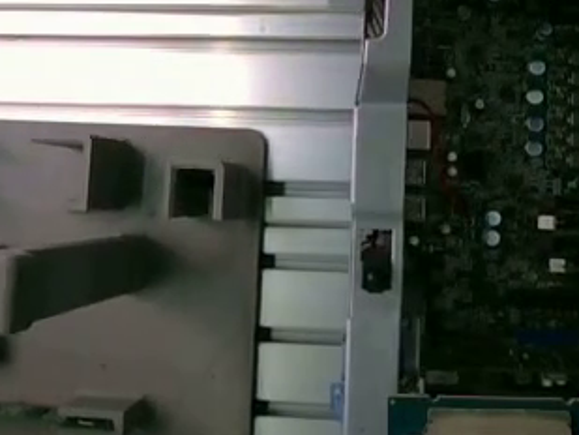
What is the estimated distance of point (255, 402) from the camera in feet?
1.373

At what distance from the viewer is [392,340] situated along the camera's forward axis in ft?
0.762

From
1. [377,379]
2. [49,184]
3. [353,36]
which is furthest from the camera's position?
[49,184]

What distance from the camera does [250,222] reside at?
16.16 inches

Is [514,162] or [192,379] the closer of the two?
[514,162]

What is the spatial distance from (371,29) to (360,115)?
1.39 inches

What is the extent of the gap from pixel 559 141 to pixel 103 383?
27.6 centimetres

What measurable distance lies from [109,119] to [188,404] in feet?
0.535

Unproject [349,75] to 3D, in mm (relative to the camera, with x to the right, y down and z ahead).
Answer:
(33, -78, 402)

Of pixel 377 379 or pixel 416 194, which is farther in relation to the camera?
pixel 416 194

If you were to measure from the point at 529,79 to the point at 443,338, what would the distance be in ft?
0.454

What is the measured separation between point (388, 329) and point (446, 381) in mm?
90

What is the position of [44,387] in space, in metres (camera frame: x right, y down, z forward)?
(-0.132, 0.091, 0.435)

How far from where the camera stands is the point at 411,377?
27.2 cm

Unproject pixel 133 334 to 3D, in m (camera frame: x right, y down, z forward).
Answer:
(-0.083, 0.062, 0.424)

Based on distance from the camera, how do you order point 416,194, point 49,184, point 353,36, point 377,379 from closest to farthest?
point 377,379 < point 416,194 < point 353,36 < point 49,184

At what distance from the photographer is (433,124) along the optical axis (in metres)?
0.348

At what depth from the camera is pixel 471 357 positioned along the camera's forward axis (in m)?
0.325

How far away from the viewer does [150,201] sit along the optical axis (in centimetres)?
42.1

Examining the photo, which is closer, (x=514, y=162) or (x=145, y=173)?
(x=514, y=162)

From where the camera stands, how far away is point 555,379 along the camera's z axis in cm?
30.4

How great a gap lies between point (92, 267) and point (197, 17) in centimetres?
15.1

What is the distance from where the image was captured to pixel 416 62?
0.370 meters
